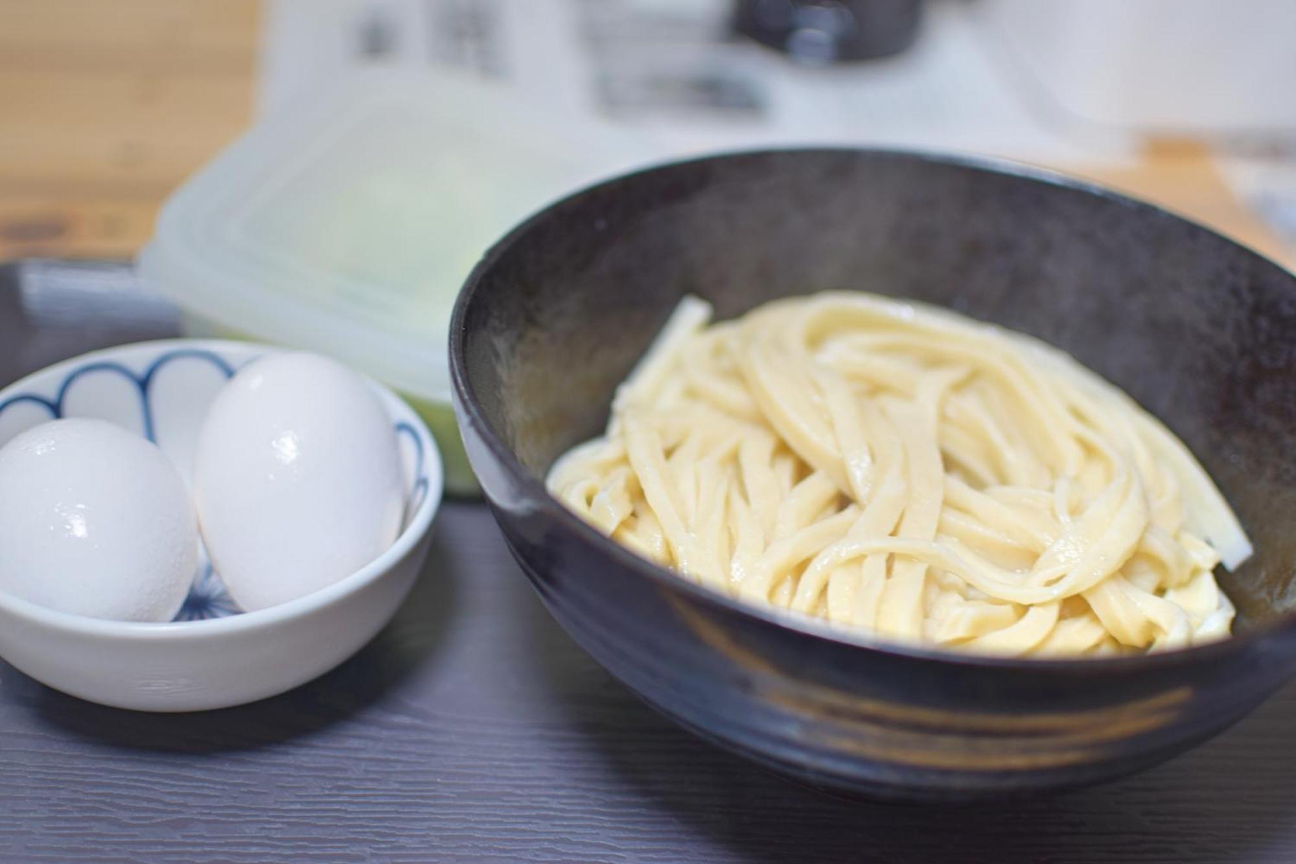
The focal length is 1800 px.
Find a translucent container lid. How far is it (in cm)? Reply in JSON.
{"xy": [368, 216], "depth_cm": 50.2}
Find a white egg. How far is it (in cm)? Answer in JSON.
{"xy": [294, 478], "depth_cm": 39.7}
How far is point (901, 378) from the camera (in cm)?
45.4
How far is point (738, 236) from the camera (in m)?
0.472
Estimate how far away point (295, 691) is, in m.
0.404
